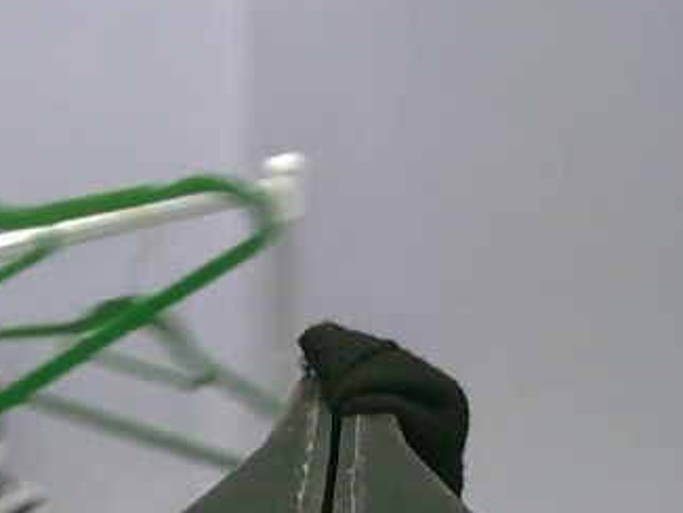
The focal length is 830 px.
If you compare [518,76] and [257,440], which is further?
[257,440]

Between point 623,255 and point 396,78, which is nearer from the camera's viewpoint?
point 623,255

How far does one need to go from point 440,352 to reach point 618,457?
23.7 cm

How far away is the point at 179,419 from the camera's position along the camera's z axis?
1077mm

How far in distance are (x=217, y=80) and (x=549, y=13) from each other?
405 mm

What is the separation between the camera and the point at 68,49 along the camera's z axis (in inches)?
33.36

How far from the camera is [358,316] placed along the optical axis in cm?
104.6

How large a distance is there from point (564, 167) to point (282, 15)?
1.379 feet

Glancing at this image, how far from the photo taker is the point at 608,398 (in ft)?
2.684

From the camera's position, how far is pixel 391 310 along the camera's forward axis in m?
1.003

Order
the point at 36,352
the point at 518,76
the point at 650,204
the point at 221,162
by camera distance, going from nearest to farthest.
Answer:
the point at 650,204 < the point at 518,76 < the point at 36,352 < the point at 221,162

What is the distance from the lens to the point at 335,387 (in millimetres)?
128

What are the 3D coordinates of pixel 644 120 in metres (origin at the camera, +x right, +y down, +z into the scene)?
(0.273, -0.122, 0.734)

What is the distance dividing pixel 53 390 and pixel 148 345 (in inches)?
4.96

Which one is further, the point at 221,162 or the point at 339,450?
the point at 221,162

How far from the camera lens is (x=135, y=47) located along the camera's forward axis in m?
0.901

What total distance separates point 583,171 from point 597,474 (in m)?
0.316

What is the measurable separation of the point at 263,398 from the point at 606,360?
532 millimetres

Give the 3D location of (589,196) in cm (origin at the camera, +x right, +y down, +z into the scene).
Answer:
(23.9, -5.7, 78.8)

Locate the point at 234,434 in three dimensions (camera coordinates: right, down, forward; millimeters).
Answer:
(-149, 250, 1157)

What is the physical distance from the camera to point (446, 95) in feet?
2.886

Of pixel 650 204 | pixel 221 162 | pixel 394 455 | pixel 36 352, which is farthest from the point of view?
pixel 221 162

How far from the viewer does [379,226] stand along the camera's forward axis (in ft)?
3.240
